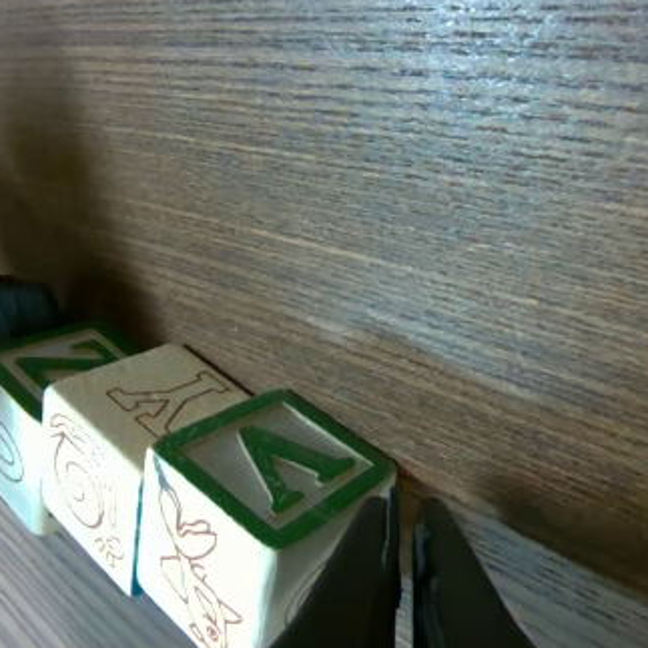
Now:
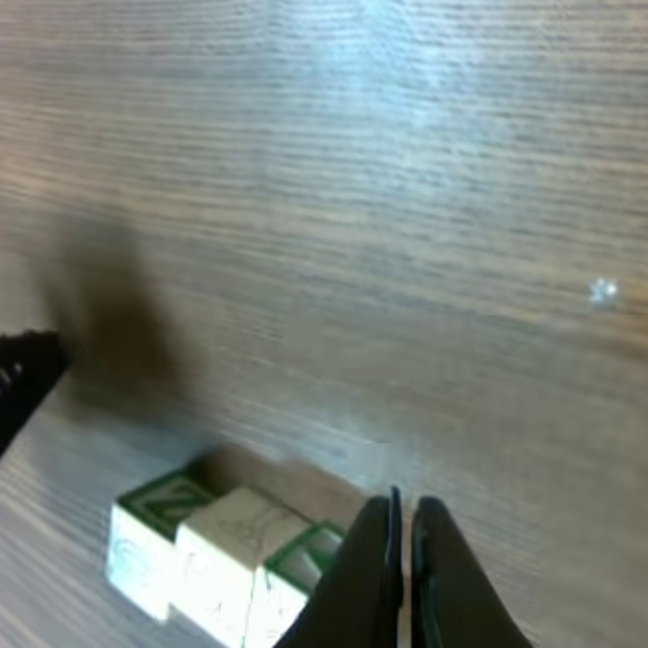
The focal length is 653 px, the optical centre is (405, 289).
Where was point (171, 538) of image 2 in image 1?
[37, 410]
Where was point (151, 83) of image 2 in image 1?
out of view
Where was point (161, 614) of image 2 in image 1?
[35, 526]
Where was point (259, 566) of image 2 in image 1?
[149, 448]
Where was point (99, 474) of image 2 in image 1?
hidden
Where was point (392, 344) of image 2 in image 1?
[375, 58]
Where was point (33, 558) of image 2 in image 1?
out of view
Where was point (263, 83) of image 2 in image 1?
out of view
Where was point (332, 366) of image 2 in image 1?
[281, 124]
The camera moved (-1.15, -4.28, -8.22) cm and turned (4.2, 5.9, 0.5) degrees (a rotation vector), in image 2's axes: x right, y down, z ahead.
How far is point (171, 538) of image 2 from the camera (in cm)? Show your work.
Match in image 1: (37, 410)
Lens distortion: small
With the camera's turn undone = (37, 410) rotated by (-4.2, -5.9, -0.5) degrees = (-64, 474)
Disparity in x = -64 - 171 = -235 px
Pixels from centre = -64 - 405 = -469 px
Depth = (focal length * move right - pixels from centre * move ahead) / disparity = (653 * (-1.15) - (-469) * (-8.22)) / (-235) = (-750.95 - 3855.18) / (-235) = -4606.13 / (-235) = 19.6 cm
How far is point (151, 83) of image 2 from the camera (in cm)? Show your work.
Match in image 1: out of view, so can't triangulate
Estimated depth: about 21.4 cm
